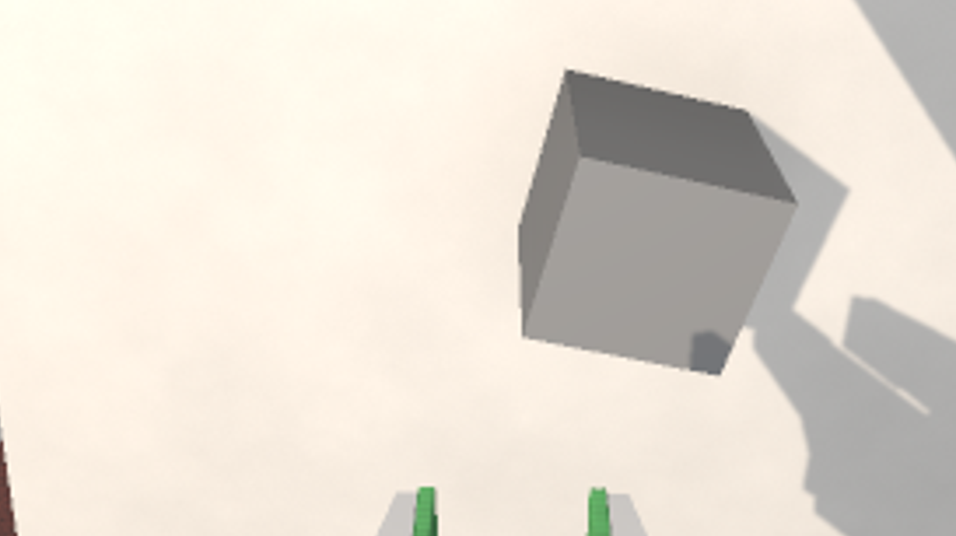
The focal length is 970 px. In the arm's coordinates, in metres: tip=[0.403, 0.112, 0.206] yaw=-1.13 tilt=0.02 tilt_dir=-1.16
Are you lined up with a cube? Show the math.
Cube: at (649, 225)
Where the gripper would land: (503, 92)
Gap right in the picture ≈ 0.032 m
Gap up in the picture ≈ -0.012 m
Picture right, in the arm's axes = (cos(yaw), sin(yaw)) = (cos(-1.13), sin(-1.13)) = (0.427, -0.904)
Picture up, in the arm's axes = (-sin(yaw), cos(yaw)) = (0.904, 0.427)
Move = gap right × picture right + gap up × picture up = 0.032 × (0.427, -0.904) + (-0.012) × (0.904, 0.427) = (0.003, -0.034) m
Goal = tip + move = (0.403, 0.112) + (0.003, -0.034) = (0.406, 0.078) m
Length of the move = √(0.003² + (-0.034)²) = 0.034 m
Lined up (within 0.02 m)? 0.034 ≥ 0.02, so no
